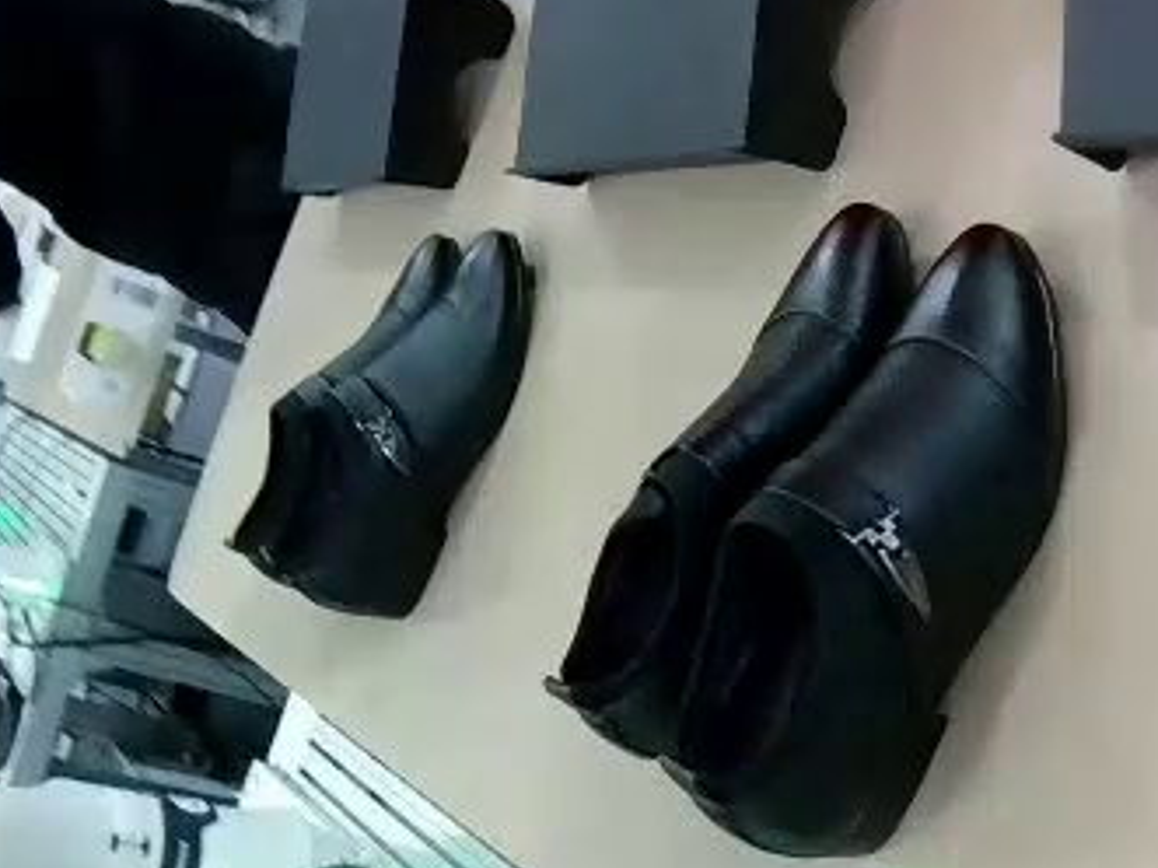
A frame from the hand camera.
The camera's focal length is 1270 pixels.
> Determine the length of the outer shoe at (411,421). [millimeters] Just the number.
272
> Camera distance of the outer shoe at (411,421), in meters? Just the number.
0.801
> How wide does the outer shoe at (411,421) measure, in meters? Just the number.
0.105
